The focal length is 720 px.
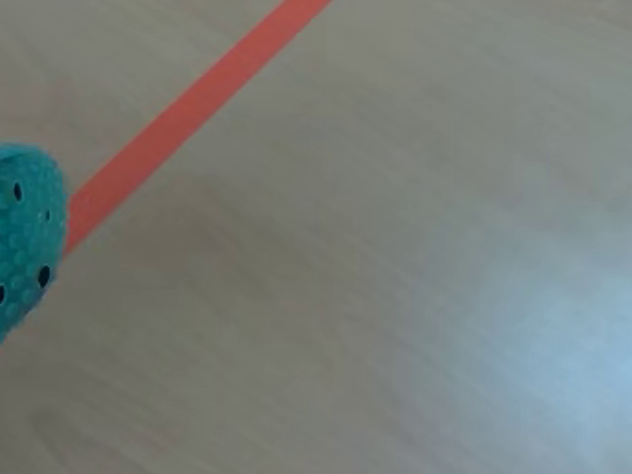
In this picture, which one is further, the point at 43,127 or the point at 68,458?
the point at 43,127

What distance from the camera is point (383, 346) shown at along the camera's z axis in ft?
1.00

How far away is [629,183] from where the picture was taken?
332 millimetres

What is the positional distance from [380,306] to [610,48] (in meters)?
0.20

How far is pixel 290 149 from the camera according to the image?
1.142 ft

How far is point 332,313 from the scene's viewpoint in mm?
312

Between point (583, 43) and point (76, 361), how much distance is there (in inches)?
11.51

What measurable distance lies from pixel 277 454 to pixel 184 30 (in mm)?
220

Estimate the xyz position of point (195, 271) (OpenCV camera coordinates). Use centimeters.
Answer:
(-5.1, 1.4, 32.3)

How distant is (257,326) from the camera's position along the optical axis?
0.31 m

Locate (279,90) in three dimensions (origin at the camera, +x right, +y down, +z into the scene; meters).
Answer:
(-0.018, -0.074, 0.363)

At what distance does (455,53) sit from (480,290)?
13.3 cm

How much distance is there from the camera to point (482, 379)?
297mm

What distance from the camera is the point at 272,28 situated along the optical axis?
38.1cm

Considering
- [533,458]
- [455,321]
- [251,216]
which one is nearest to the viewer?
[533,458]

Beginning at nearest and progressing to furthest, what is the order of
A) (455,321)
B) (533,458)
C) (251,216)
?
(533,458) < (455,321) < (251,216)

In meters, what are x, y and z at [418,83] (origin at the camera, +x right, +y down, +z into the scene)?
(0.053, -0.079, 0.362)

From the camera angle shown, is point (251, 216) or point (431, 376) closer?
point (431, 376)

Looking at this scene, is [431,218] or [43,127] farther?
[43,127]

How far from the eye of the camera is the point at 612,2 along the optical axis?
382mm

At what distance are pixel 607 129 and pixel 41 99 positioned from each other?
0.28m

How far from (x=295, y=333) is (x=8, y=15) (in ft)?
0.77

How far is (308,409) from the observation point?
0.30 metres
